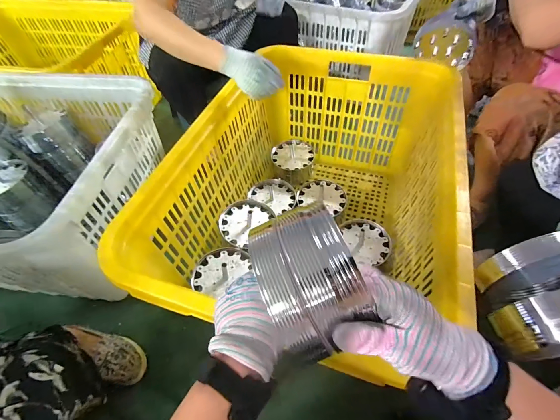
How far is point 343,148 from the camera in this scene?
1097 mm

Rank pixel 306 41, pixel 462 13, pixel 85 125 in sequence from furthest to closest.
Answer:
pixel 306 41
pixel 85 125
pixel 462 13

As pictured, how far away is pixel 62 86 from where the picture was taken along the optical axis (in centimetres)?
86.3

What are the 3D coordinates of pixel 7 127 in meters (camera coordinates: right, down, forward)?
(-0.825, -0.249, 0.863)

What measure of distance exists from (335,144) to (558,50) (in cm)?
63.6

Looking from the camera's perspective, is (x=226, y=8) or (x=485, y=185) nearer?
(x=485, y=185)

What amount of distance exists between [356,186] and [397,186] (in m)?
0.143

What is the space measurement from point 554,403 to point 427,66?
811mm

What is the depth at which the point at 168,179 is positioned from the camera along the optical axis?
59.1 centimetres

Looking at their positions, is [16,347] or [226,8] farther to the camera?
[226,8]

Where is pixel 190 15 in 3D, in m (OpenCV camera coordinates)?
(-0.274, -0.595, 0.872)

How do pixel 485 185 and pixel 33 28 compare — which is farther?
pixel 33 28

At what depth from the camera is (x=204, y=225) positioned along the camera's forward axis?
763 millimetres

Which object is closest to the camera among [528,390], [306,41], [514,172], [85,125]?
[528,390]

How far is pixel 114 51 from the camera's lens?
1.114 meters

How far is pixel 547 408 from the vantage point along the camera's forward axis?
0.813ft

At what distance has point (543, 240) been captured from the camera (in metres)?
0.406

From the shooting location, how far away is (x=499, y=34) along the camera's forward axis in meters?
0.875

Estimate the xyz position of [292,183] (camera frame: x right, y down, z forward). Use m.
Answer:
(0.046, -0.101, 1.083)

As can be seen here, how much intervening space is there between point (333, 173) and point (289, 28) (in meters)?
0.535

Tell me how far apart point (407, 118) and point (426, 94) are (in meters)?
0.095

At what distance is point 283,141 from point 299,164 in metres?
0.137

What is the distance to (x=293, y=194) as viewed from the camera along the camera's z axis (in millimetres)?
954
